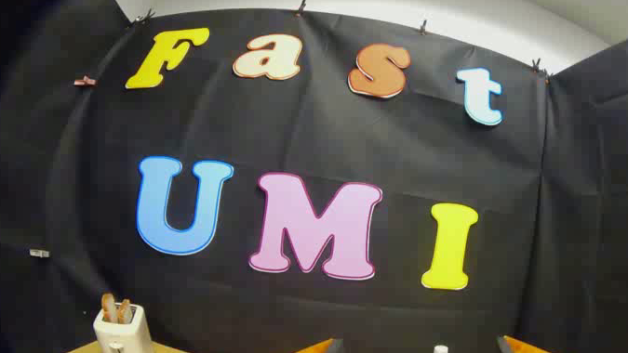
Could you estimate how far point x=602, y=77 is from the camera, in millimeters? 656 millimeters.
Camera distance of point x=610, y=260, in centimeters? 49.6 centimeters.
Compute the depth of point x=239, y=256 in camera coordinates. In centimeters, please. 82.0 centimeters.
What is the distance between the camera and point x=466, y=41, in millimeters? 1085 millimeters.
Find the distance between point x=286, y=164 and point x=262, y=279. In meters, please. 0.372 meters.
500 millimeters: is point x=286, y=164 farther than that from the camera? Yes.
